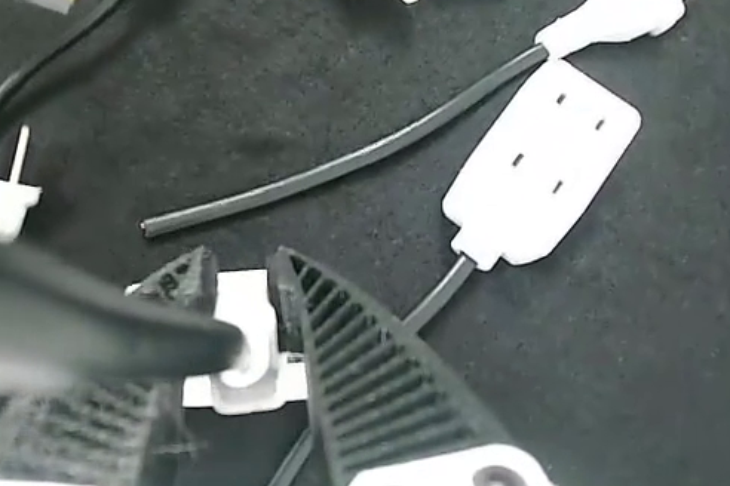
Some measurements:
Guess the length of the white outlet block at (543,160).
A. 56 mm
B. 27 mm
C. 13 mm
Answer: A. 56 mm
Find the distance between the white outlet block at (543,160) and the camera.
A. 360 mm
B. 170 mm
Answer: B. 170 mm
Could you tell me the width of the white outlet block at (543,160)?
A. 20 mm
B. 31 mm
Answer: B. 31 mm
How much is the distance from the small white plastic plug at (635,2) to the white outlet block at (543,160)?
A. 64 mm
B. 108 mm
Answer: A. 64 mm
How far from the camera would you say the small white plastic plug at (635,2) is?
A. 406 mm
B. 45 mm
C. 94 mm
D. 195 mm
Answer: D. 195 mm
